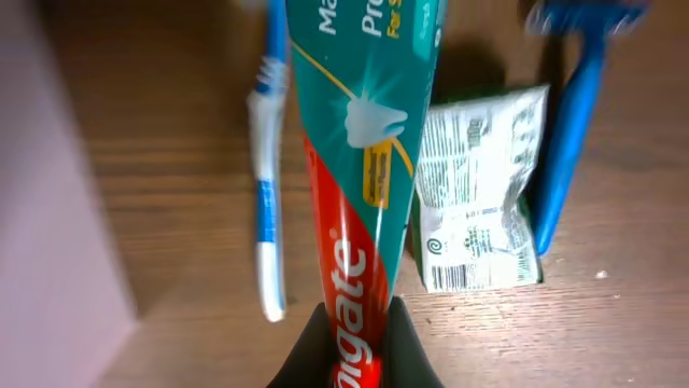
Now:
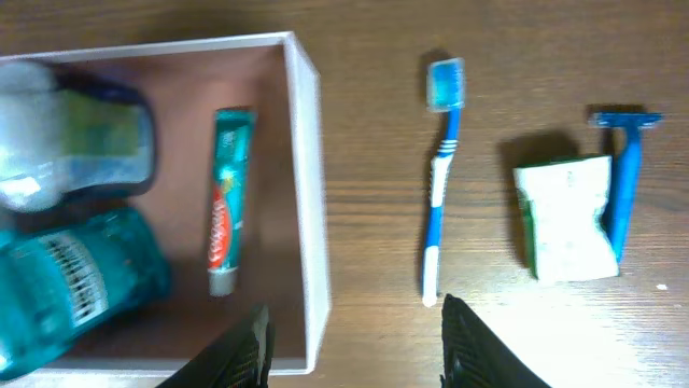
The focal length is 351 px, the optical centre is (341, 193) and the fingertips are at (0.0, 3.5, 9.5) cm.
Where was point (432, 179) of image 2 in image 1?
[252, 133]
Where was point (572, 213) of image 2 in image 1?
[476, 190]
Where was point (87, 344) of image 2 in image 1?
out of view
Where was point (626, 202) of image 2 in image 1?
[566, 162]
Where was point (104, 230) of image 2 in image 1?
out of view
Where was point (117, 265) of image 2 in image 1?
out of view
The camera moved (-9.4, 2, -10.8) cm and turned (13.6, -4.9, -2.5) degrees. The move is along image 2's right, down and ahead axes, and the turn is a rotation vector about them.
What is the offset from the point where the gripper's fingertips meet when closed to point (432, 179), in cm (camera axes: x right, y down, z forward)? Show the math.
In image 1: (252, 133)
Lens distortion: small
Corrected for the turn = (252, 133) rotated by (-13.6, 4.9, 2.5) degrees = (285, 214)
Parallax in x = 285 - 432 = -147 px
Pixels from centre = 285 - 341 = -56 px
Depth = (focal length * move right - pixels from centre * move ahead) / parallax = (351 * (-9.4) - (-56) * (-10.8)) / (-147) = (-3299.4 - 604.8) / (-147) = -3904.2 / (-147) = 26.6 cm
Right of the camera = (x - centre x) * depth / focal length = (432 - 341) * 26.6 / 351 = 6.9 cm
Down from the camera = (y - centre y) * depth / focal length = (179 - 193) * 26.6 / 351 = -1.1 cm
From the fingertips = (right, down, depth) - fingertips = (6.9, -1.1, 26.6) - (0.0, 3.5, 9.5) = (6.9, -4.6, 17.1) cm
If I closed now, would that point be between the fingertips? no
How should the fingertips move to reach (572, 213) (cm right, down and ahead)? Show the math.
In image 1: (476, 190)
Lens distortion: small
Corrected for the turn = (476, 190) rotated by (-13.6, 4.9, 2.5) degrees = (515, 283)
Parallax in y = 283 - 213 = 70 px
Pixels from centre = 283 - 193 = 90 px
Depth = (focal length * move down - pixels from centre * move ahead) / parallax = (351 * 2 - 90 * (-10.8)) / 70 = (702 - (-972)) / 70 = 1674 / 70 = 23.9 cm
Right of the camera: about 15.9 cm
Down from the camera: about 1.4 cm
From the fingertips = (right, down, depth) - fingertips = (15.9, 1.4, 23.9) - (0.0, 3.5, 9.5) = (15.9, -2.1, 14.4) cm
If I closed now, would that point be between the fingertips? no
